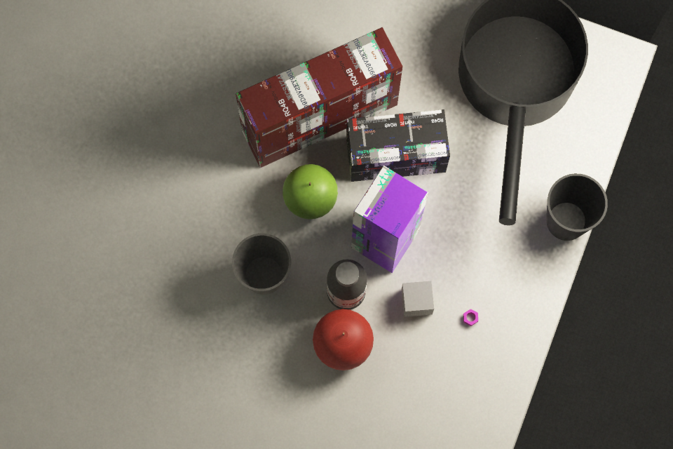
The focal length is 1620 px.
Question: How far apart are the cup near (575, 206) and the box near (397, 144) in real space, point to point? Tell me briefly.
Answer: Around 0.27 metres, point to point.

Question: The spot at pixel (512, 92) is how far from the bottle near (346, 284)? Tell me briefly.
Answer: I'd say 0.39 metres.

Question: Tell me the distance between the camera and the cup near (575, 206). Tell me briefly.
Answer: It's roughly 2.22 metres from the lens.

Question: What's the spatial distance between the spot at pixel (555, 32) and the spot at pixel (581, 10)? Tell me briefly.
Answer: About 0.39 metres.

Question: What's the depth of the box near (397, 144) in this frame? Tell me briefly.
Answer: Close to 2.16 metres.

